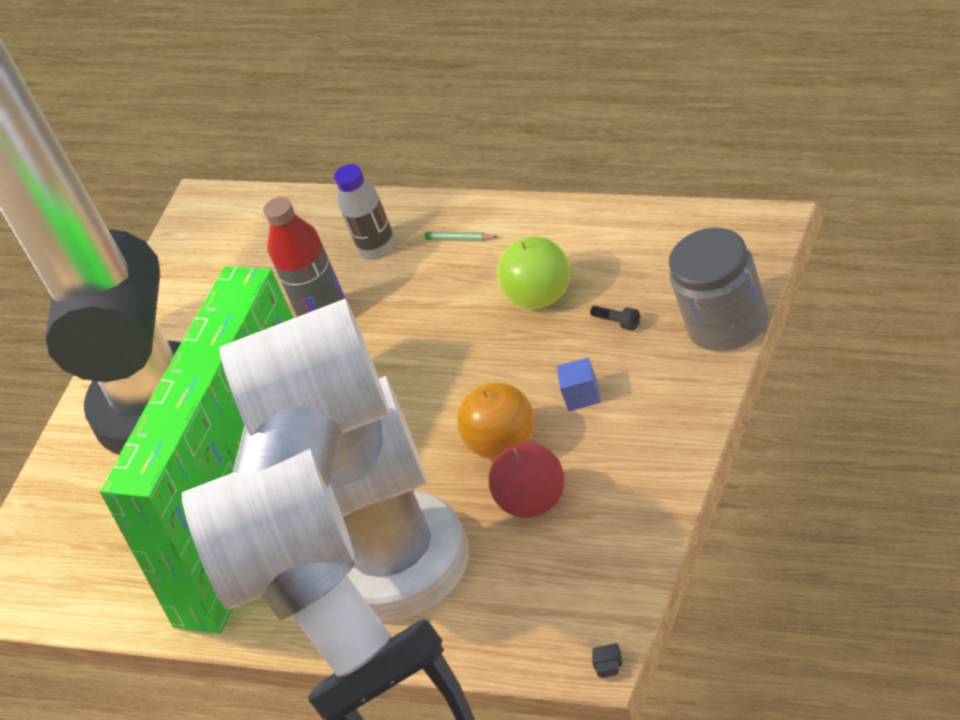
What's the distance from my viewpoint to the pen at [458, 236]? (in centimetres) 340 centimeters.
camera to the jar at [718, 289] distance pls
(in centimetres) 311 centimeters.
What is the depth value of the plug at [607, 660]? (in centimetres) 292 centimeters.
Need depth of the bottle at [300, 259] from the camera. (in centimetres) 328 centimeters.
